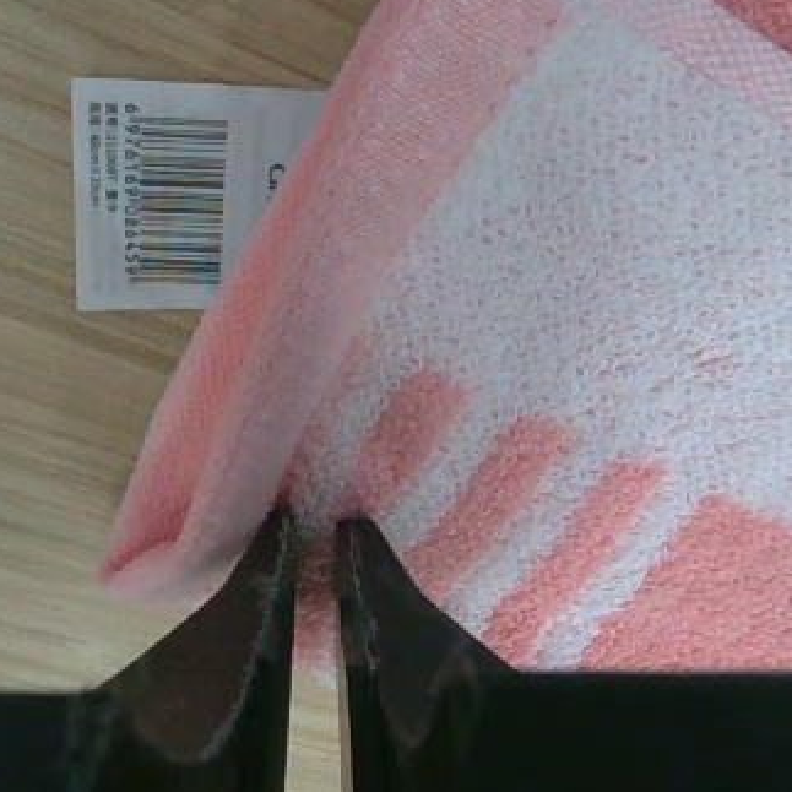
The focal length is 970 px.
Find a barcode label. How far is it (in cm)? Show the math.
Location: (175, 155)
Endpoints: (175, 118), (175, 280)
Apparent size = 280 - 118 = 162 px
Actual size ≈ 2.1 cm
Depth = focal length · actual size / apparent size = 970 · 2.1 / 162 = 12.6 cm
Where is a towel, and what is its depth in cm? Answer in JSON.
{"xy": [675, 280], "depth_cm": 13.2}
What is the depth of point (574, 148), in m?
0.12
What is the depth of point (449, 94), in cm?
12.1
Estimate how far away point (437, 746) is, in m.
0.04
